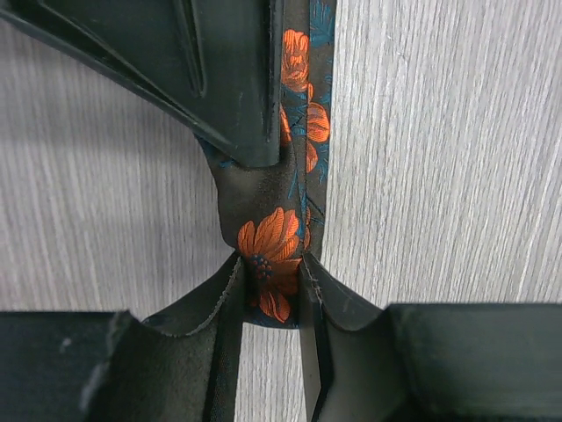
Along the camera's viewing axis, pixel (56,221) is 16.1 cm out.
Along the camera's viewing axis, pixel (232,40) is 8.8 cm out.
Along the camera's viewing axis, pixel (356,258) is 18.0 cm out.
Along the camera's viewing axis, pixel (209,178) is 16.2 cm out.
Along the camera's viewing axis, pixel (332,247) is 17.7 cm out.
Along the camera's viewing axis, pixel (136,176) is 15.9 cm out.
